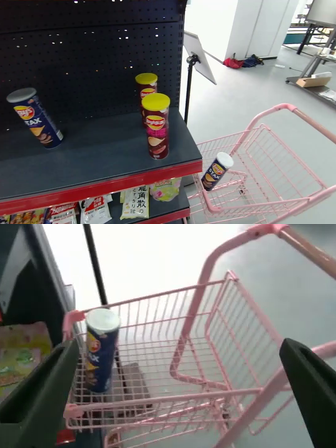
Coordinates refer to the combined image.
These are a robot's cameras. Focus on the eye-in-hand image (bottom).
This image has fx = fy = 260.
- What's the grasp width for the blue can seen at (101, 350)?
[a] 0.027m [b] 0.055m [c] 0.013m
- [b]
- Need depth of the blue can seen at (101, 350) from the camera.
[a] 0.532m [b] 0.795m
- [a]
